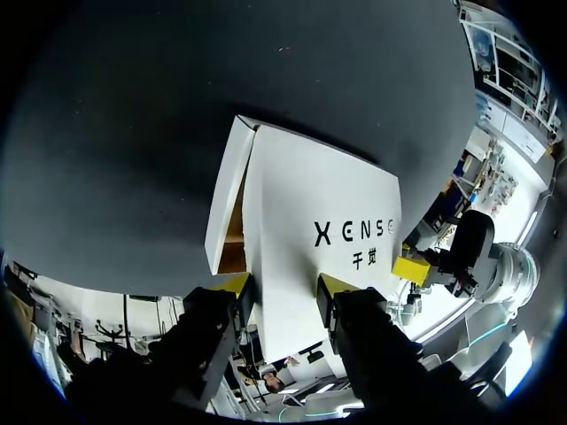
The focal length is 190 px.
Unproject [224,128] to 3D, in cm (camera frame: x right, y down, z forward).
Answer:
(-4.5, -5.9, 12.5)

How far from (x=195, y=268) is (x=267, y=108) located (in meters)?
0.20

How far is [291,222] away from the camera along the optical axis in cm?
11.4

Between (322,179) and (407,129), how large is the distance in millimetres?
196

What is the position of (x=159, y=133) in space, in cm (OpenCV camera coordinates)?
(-8.9, -5.3, 10.3)

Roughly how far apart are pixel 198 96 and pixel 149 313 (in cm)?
244.1

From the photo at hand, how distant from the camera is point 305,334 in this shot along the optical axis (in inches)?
4.87

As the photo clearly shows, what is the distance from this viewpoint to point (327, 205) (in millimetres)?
131

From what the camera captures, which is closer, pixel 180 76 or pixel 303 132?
pixel 180 76

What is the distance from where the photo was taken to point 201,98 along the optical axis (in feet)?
0.34

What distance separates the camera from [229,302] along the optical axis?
77mm

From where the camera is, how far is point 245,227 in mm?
119

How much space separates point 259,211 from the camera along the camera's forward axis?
104mm

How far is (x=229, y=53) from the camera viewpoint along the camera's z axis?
8.9cm

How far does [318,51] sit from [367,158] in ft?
0.47

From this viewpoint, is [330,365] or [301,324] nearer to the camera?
[301,324]

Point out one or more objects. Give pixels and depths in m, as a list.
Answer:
- lid (310, 204): 0.122 m

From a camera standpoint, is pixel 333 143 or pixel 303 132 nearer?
pixel 303 132
